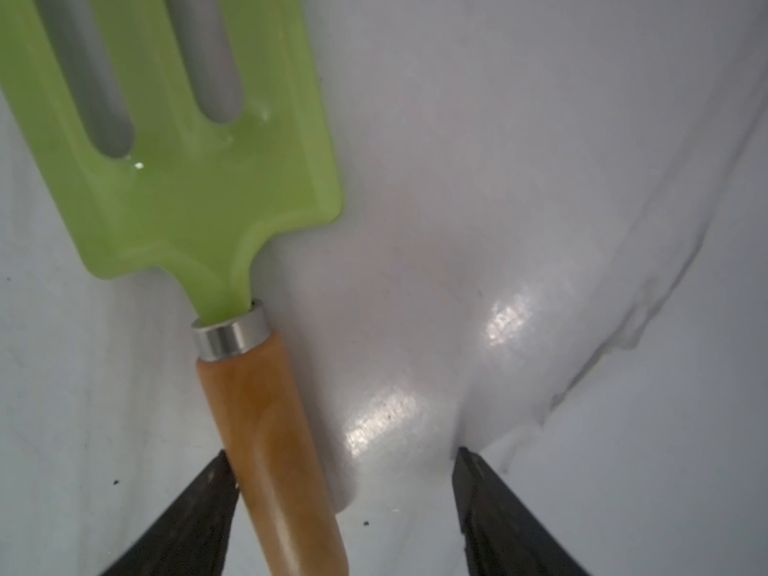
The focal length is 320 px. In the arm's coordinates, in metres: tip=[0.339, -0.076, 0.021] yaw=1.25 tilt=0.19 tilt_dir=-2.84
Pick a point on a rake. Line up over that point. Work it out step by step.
Rake: pixel (209, 199)
Going straight down, the gripper lands at: (352, 449)
Error right in the image: about -0.034 m
Error up in the image: about 0.073 m
Image right, in the arm's axes = (cos(yaw), sin(yaw)) = (cos(1.25), sin(1.25)) = (0.315, 0.949)
Image up, in the arm's axes = (-sin(yaw), cos(yaw)) = (-0.949, 0.315)
Move = error right * image right + error up * image up = -0.034 * (0.315, 0.949) + 0.073 * (-0.949, 0.315) = (-0.080, -0.009) m
Goal = tip + move = (0.339, -0.076) + (-0.080, -0.009) = (0.259, -0.085) m
Length of the move = sqrt((-0.080)^2 + (-0.009)^2) = 0.081 m
Lined up to begin with (within 0.02 m)? 0.081 >= 0.02, so no
